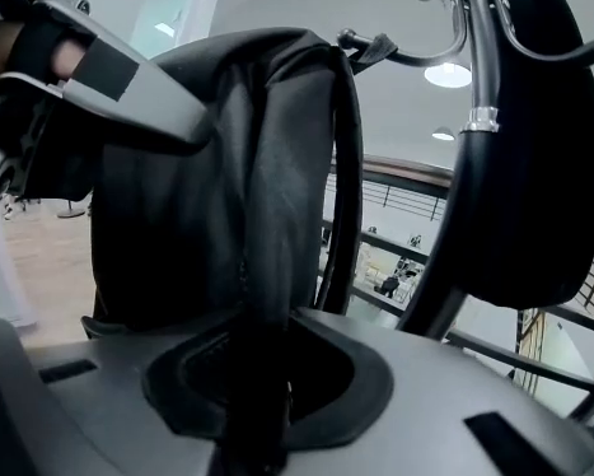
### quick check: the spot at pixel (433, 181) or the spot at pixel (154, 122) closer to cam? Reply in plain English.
It's the spot at pixel (154, 122).

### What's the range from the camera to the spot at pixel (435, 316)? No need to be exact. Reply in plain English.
Approximately 156 millimeters.

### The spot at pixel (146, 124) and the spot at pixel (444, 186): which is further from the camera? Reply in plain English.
The spot at pixel (444, 186) is the more distant one.

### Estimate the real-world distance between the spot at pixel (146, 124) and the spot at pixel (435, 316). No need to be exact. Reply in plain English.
Roughly 240 millimeters.

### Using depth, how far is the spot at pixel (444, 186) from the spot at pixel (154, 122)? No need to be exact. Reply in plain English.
My estimate is 523 millimeters.

